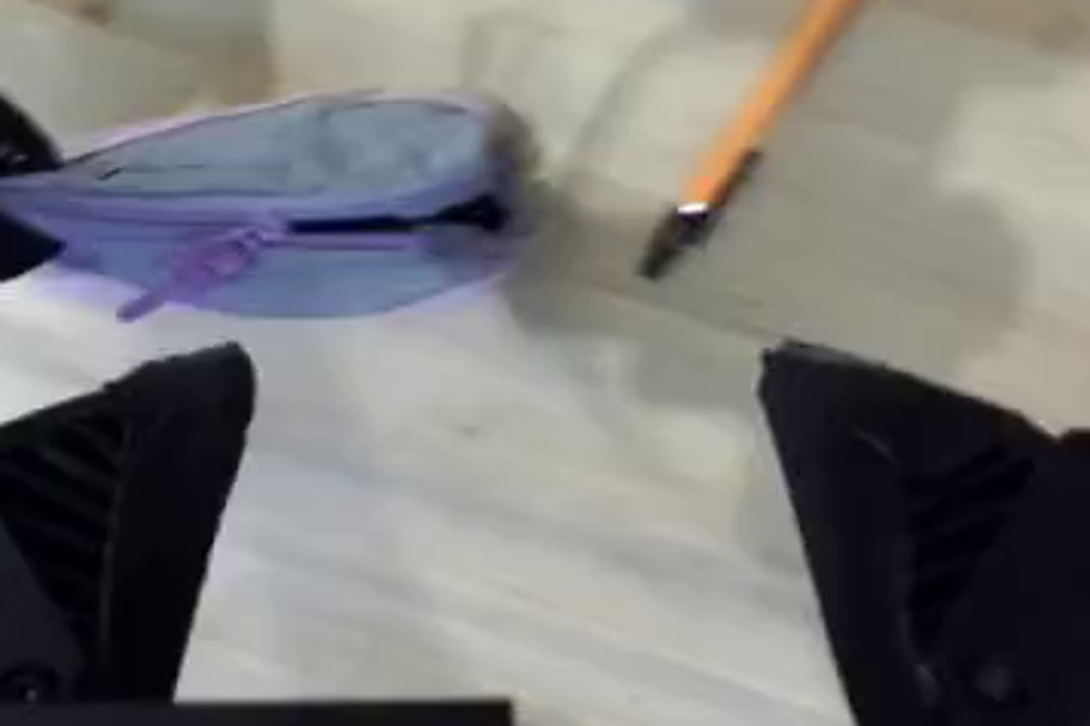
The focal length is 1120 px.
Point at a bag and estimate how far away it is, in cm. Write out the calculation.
Position in the image: (309, 205)
Opposite edges: (1, 210), (517, 203)
Span in pixels = √((517 - 1)² + (210 - 203)²) = 516 px
Actual span ≈ 18.1 cm
Depth = focal length · actual span / span in pixels = 1120 · 18.1 / 516 = 39.3 cm
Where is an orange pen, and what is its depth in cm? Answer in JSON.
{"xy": [731, 160], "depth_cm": 43.0}
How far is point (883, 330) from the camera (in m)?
0.443
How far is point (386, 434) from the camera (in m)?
0.486
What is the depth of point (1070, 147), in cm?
41.7
